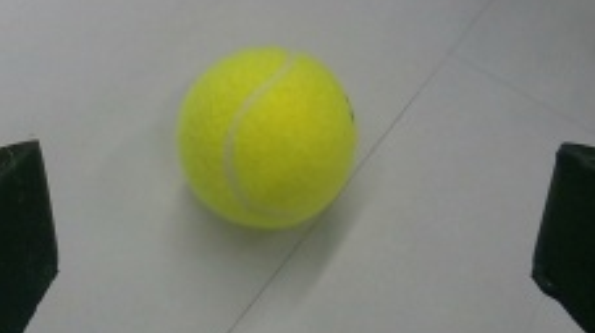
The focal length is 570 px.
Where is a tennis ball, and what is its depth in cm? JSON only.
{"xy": [266, 114], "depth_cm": 18.4}
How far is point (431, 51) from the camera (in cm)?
29.3
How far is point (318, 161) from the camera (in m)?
0.190
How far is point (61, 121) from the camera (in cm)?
24.9
